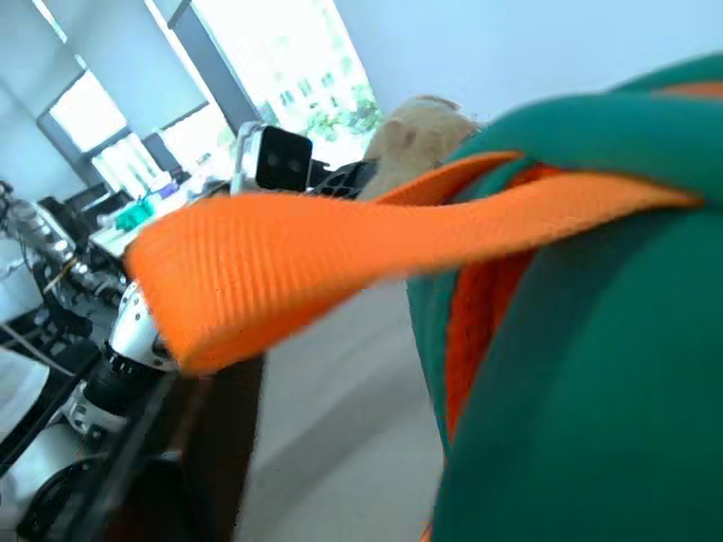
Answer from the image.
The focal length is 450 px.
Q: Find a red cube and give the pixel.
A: I can't see the red cube here.
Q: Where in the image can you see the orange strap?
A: (373, 243)
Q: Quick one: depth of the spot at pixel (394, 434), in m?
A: 0.380 m
